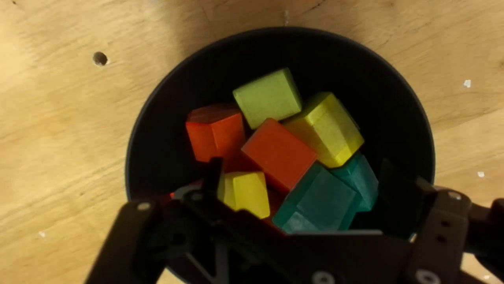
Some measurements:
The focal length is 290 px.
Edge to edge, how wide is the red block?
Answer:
38 millimeters
